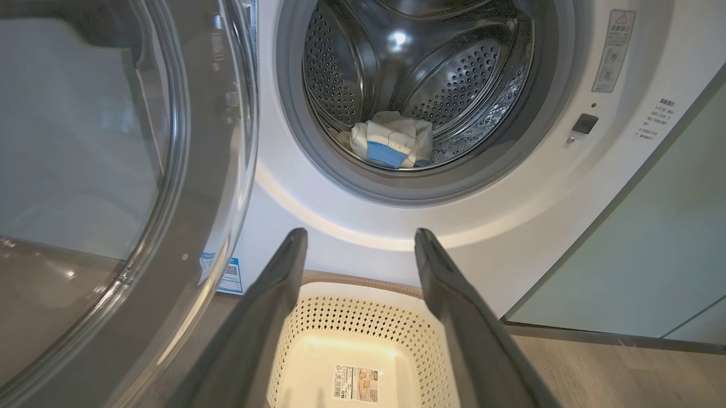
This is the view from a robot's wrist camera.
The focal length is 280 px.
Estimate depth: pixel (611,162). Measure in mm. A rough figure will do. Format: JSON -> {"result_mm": 335}
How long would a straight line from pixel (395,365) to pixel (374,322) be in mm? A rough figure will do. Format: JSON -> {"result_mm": 89}
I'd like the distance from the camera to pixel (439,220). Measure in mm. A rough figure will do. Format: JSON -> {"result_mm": 428}
